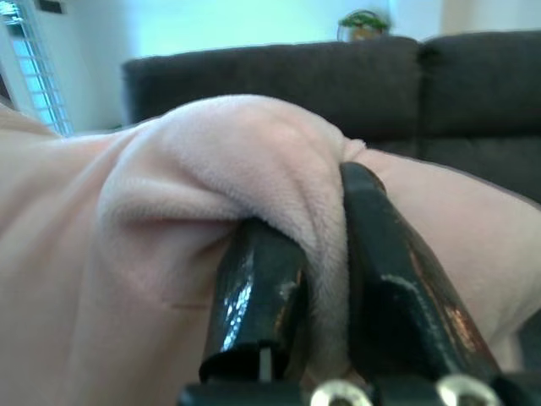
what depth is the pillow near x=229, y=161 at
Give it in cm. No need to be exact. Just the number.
7
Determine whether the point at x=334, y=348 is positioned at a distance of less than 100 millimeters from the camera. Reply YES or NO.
YES
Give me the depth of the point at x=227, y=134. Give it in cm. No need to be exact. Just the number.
7
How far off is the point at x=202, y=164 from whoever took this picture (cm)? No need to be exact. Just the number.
7
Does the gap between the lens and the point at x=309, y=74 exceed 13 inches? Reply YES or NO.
YES
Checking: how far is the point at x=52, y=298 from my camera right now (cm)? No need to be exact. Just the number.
9
